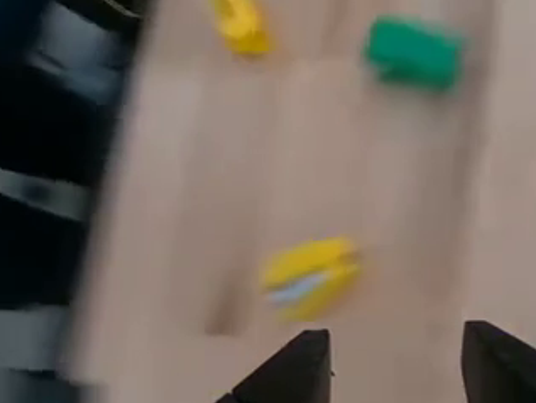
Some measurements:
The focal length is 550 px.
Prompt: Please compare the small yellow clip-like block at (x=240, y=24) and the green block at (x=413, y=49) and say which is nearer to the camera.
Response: The green block

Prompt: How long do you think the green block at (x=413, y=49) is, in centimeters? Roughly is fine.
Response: 4 centimeters

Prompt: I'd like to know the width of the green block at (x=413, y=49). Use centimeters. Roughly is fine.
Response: 2 centimeters

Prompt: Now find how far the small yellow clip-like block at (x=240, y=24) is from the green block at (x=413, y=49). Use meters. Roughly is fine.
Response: 0.09 meters

